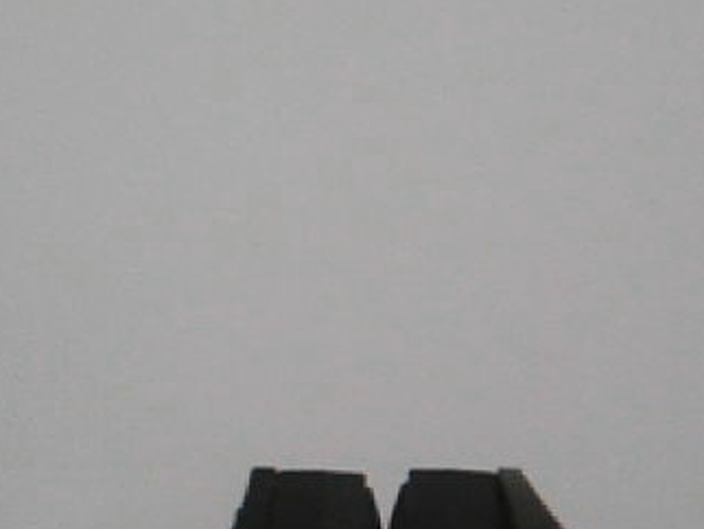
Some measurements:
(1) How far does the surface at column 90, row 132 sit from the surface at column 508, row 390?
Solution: approx 38.2 centimeters
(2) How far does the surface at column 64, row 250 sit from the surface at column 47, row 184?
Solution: approx 5.5 centimeters
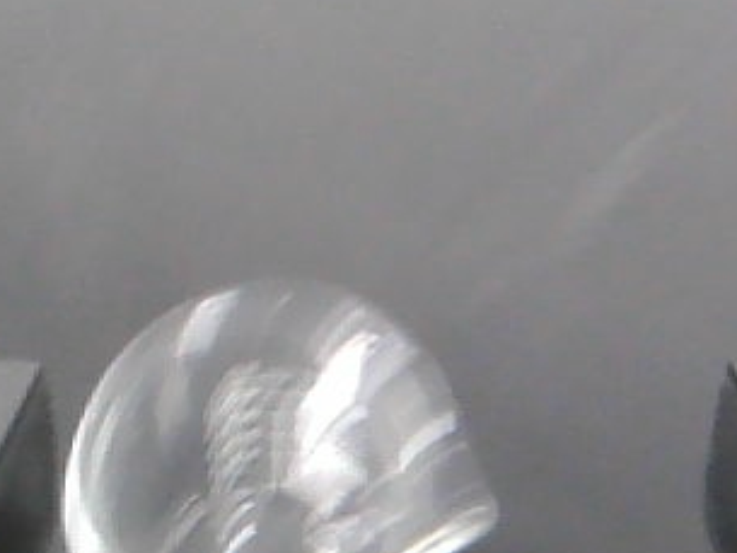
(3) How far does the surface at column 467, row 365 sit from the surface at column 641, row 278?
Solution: approx 4.2 centimeters
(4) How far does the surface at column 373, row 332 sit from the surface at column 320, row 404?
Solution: approx 3.8 centimeters
